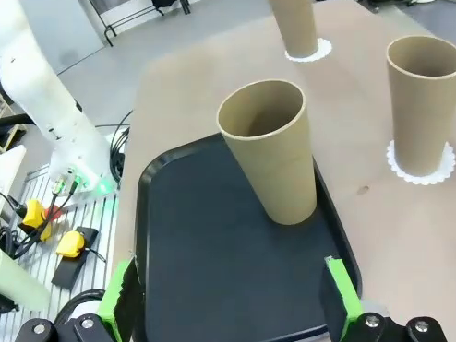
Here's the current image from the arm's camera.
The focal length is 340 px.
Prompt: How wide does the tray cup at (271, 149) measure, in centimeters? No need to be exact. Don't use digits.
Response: Seven centimetres

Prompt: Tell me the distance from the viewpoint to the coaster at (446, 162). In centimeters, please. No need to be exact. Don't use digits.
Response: Thirty-seven centimetres

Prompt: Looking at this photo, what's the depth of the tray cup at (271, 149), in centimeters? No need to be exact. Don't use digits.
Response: Twenty-nine centimetres

